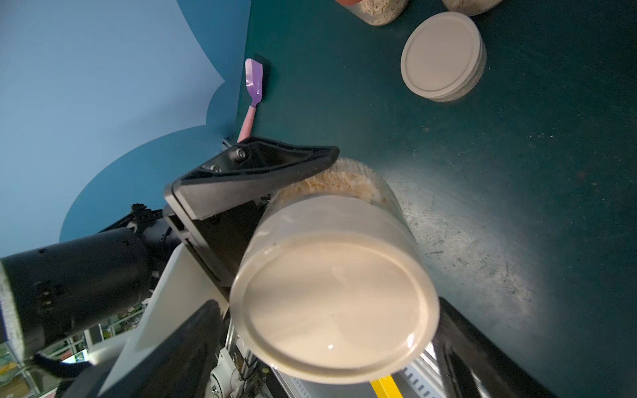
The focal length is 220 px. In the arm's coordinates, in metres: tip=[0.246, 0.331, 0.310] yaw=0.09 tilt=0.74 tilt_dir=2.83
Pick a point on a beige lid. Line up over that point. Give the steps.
Beige lid: pixel (335, 306)
Going straight down, the gripper lands at: (320, 313)
Offset right in the image ≈ 0.009 m
Offset up in the image ≈ 0.009 m
Image right, in the arm's axes = (cos(yaw), sin(yaw)) = (cos(0.09), sin(0.09)) = (0.996, 0.090)
Image up, in the arm's axes = (-sin(yaw), cos(yaw)) = (-0.090, 0.996)
Move = offset right × image right + offset up × image up = 0.009 × (0.996, 0.090) + 0.009 × (-0.090, 0.996) = (0.008, 0.010) m
Goal = tip + move = (0.246, 0.331) + (0.008, 0.010) = (0.254, 0.341) m
Distance to move = √(0.008² + 0.010²) = 0.013 m
Lined up to begin with (within 0.02 m)? 0.013 < 0.02, so yes
